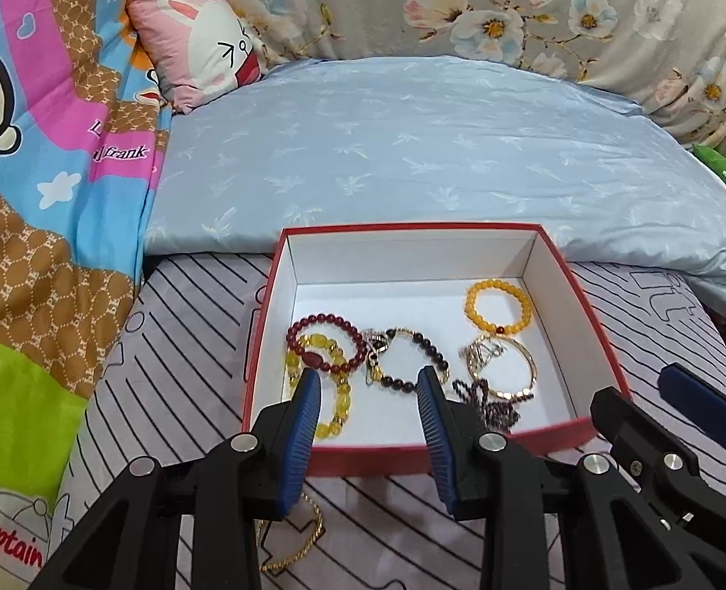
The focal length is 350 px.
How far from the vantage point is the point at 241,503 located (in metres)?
0.058

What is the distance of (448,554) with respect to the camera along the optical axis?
0.546 ft

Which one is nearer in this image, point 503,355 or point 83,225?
point 503,355

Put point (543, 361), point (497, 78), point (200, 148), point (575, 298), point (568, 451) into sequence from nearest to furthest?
1. point (568, 451)
2. point (575, 298)
3. point (543, 361)
4. point (200, 148)
5. point (497, 78)

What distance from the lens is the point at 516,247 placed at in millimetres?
300

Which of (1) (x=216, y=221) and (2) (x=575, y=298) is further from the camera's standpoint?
(1) (x=216, y=221)

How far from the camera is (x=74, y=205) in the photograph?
297 millimetres

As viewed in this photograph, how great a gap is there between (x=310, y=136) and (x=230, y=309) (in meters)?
0.310

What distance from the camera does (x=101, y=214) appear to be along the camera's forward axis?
0.325 meters

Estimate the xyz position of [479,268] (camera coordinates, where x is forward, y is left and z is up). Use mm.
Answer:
(317, -109, 24)

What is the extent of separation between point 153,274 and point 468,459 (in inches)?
15.07

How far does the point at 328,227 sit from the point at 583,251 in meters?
0.269

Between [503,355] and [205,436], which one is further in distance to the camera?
[503,355]

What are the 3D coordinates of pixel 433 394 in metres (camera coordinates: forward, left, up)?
(0.101, -0.021, -0.030)

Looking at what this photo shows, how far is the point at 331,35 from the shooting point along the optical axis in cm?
80.4

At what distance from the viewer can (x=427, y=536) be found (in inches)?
6.94

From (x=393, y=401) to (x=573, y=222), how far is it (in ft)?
0.917

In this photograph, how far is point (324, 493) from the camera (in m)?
0.198

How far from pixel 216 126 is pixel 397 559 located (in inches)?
26.04

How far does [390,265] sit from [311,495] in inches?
7.92

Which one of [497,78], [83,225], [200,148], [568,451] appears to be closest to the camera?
[568,451]

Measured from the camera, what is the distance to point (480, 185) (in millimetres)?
389

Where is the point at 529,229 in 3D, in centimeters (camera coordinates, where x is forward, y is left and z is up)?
(28.7, -14.9, 5.7)
